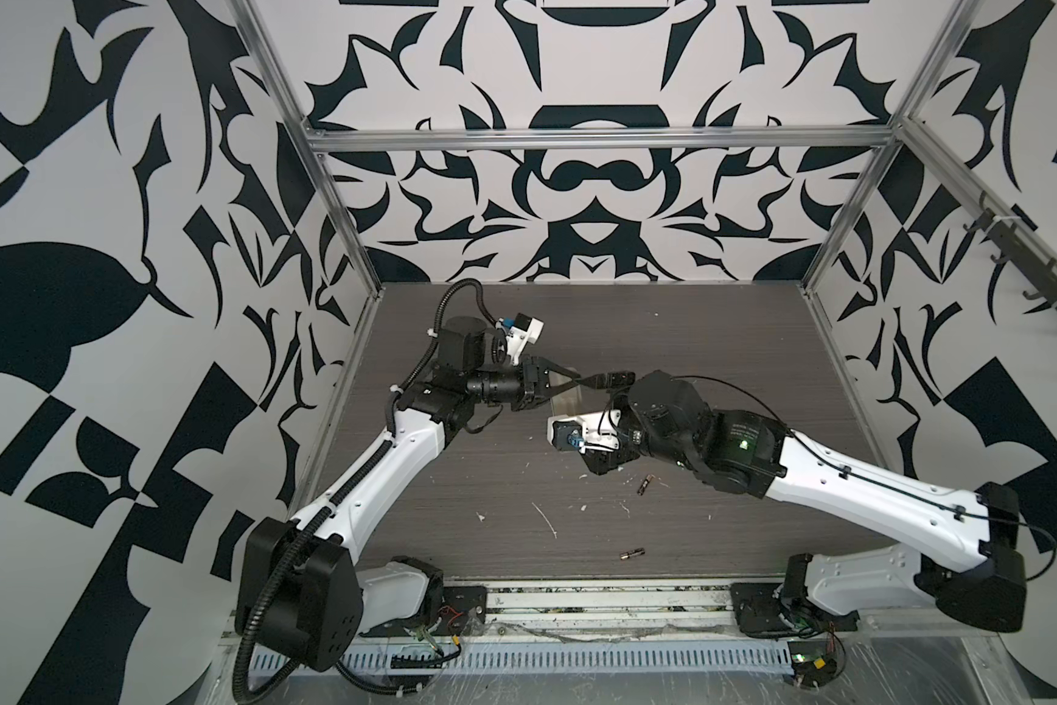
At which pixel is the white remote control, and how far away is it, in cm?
(570, 402), 71.0 cm
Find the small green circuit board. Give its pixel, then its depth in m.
(813, 663), 0.715 m
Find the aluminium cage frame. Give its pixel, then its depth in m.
(888, 136), 0.935 m
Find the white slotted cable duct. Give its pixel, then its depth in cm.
(713, 657), 71.6 cm
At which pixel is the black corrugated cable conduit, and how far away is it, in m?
(263, 607), 0.362 m
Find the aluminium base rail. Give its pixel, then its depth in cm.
(553, 609), 76.6 cm
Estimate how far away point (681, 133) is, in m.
0.965
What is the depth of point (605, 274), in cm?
124.4
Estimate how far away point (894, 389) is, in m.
0.964
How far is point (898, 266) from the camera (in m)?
0.954
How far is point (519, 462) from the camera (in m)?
0.920
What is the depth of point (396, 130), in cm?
94.8
